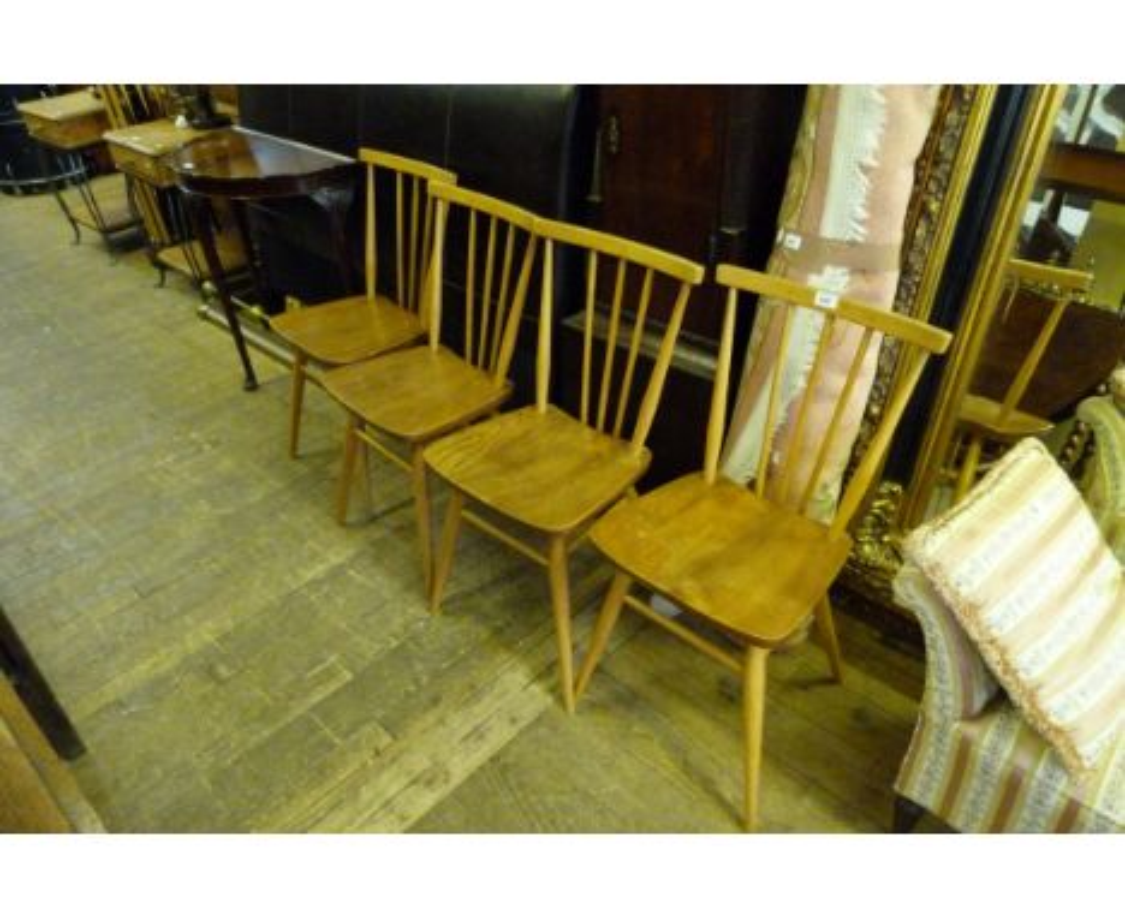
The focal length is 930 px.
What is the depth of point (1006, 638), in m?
1.202
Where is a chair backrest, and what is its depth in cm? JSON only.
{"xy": [801, 433], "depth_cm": 151.7}
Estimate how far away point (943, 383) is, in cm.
155.2
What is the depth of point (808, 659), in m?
1.766
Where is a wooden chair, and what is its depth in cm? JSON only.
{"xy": [760, 525], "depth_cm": 150.7}
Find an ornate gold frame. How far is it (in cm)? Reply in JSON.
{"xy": [974, 313], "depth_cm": 148.0}
